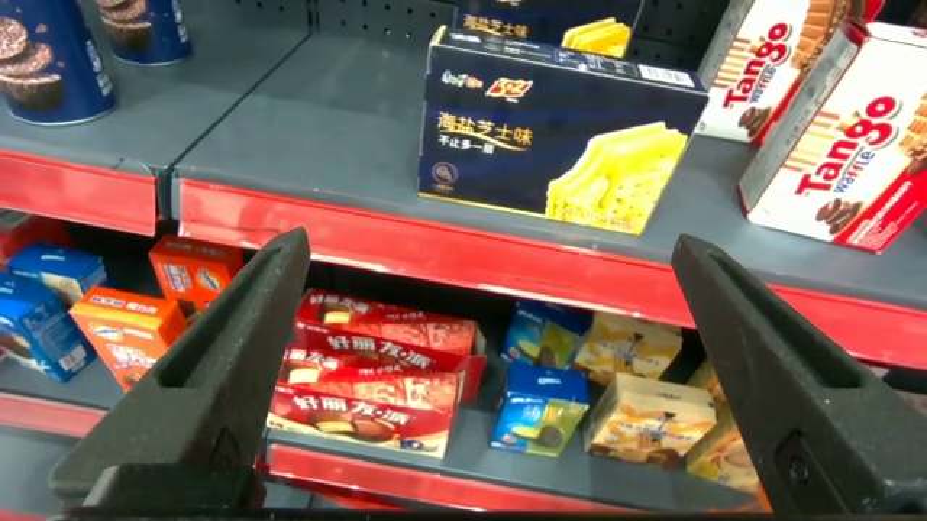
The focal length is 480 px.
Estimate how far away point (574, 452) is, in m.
0.551
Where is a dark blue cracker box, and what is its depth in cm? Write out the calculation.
Pixel: (545, 397)
Endpoints: (502, 404), (582, 417)
Span in the image = √((582 − 502)² + (417 − 404)²) = 81 px
Physical span ≈ 8.3 cm
Depth = focal length × physical span ÷ span in the image = 480 × 8.3 ÷ 81 = 49.2 cm
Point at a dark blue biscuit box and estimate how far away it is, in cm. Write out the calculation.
Pixel: (558, 125)
Endpoints: (426, 109), (680, 156)
Span in the image = √((680 − 426)² + (156 − 109)²) = 258 px
Physical span ≈ 13.8 cm
Depth = focal length × physical span ÷ span in the image = 480 × 13.8 ÷ 258 = 25.7 cm
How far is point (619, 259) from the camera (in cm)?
27.7
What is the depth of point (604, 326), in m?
0.551
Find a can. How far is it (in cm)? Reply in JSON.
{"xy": [142, 22], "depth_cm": 35.2}
